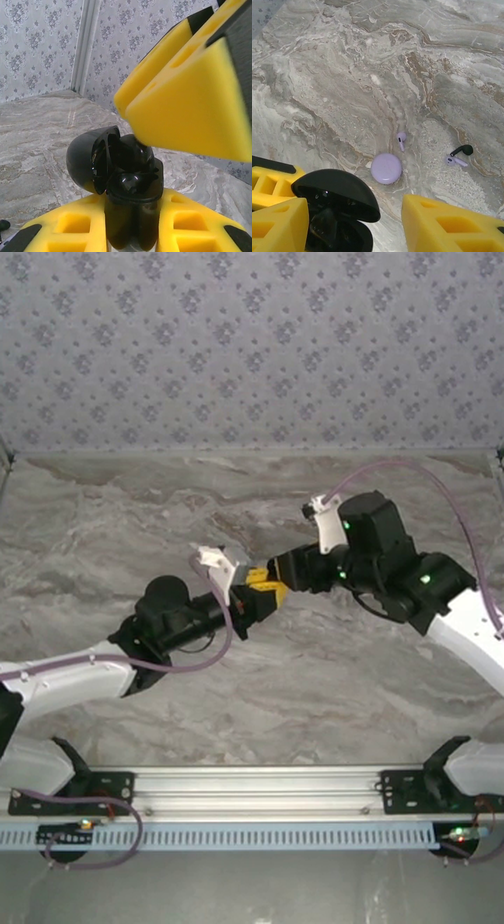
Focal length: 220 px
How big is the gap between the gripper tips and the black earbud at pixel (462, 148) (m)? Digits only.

0.288

